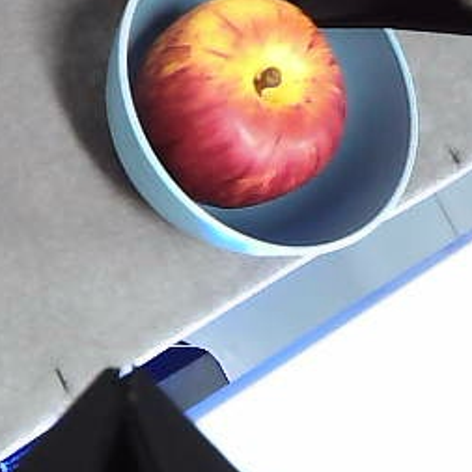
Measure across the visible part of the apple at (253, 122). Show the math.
Physical span ≈ 6.9 cm
Edges: (196, 8), (288, 192)
Apparent span = sqrt((288 - 196)^2 + (192 - 8)^2) = 206 px
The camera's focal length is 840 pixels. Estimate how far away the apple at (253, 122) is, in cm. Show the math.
Depth = focal length * physical span / apparent span = 840 * 6.9 / 206 = 28.1 cm
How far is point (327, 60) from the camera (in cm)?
28.7
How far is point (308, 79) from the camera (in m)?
0.281
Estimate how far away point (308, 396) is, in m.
0.337
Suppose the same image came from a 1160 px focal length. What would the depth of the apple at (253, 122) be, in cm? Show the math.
Depth = focal length * physical span / apparent span = 1160 * 6.9 / 206 = 38.9 cm
